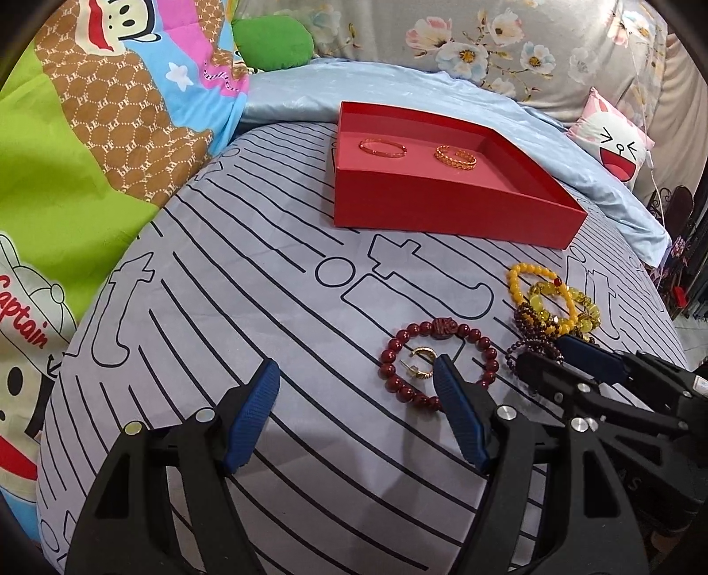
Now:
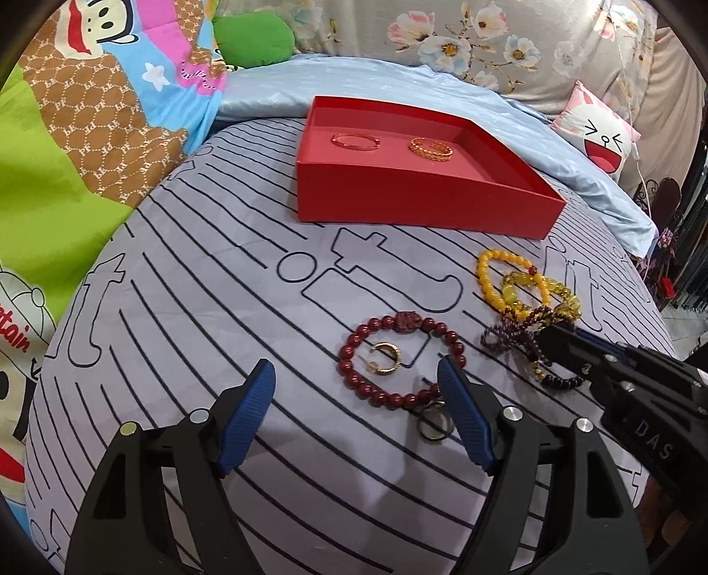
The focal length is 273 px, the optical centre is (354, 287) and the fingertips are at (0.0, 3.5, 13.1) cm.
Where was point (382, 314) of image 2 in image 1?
[420, 319]
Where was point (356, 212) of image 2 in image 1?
[390, 220]
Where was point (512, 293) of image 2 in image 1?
[539, 303]
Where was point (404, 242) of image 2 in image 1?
[437, 249]
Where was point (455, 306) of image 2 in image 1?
[487, 313]
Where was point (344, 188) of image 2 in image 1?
[381, 195]
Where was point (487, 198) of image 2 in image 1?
[512, 208]
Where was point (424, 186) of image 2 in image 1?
[452, 195]
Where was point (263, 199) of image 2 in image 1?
[296, 203]
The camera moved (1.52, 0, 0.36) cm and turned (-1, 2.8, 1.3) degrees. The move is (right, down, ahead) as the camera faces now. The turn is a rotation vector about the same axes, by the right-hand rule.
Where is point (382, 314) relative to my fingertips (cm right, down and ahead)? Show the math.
Match in image 1: (420, 319)
Lens distortion: small
With the camera's turn undone = (420, 319) rotated by (1, -2.8, -1.3) degrees = (407, 313)
Shift in x = 407 - 382 = 25 px
Pixels from centre = 407 - 354 = 53 px
Depth = (focal length * move right - pixels from centre * move ahead) / shift = (273 * 1.52 - 53 * 0.36) / 25 = (414.96 - 19.08) / 25 = 395.88 / 25 = 15.8 cm
Right of the camera = (x - centre x) * depth / focal length = (382 - 354) * 15.8 / 273 = 1.6 cm
Down from the camera = (y - centre y) * depth / focal length = (314 - 287) * 15.8 / 273 = 1.6 cm
From the fingertips = (right, down, depth) - fingertips = (1.6, 1.6, 15.8) - (0.0, 3.5, 13.1) = (1.6, -1.9, 2.7) cm
Would closing now pinch that exact spot? no
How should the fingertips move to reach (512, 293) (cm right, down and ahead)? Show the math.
Match in image 1: (539, 303)
Lens distortion: too large to triangulate
Depth by eye: about 16.9 cm
Right of the camera: about 11.2 cm
Down from the camera: about 0.5 cm
From the fingertips = (right, down, depth) - fingertips = (11.2, 0.5, 16.9) - (0.0, 3.5, 13.1) = (11.2, -3.0, 3.8) cm
Would closing now pinch that exact spot? no
